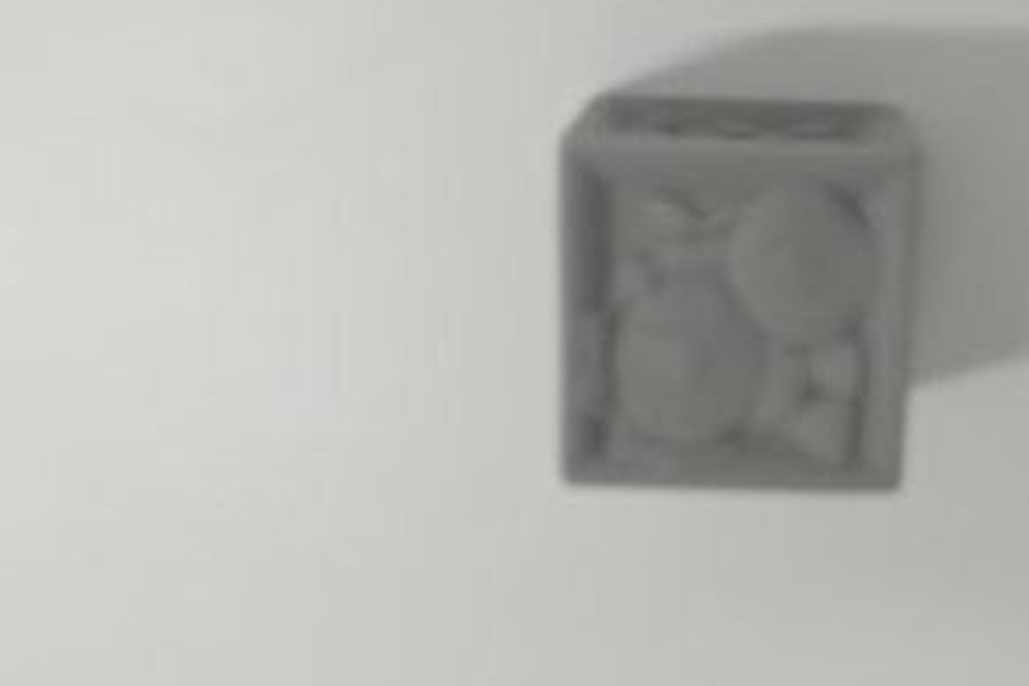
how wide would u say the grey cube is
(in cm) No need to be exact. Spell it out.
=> five centimetres
